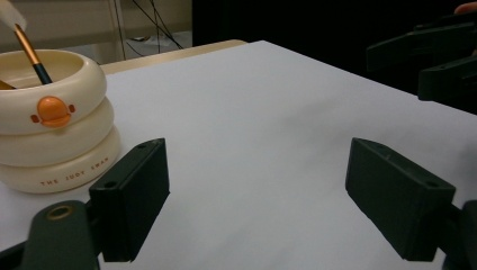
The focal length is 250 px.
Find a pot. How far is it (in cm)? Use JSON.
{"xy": [53, 120], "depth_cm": 17.1}
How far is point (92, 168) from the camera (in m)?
0.217
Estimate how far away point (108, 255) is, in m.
0.070
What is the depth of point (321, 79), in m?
0.484
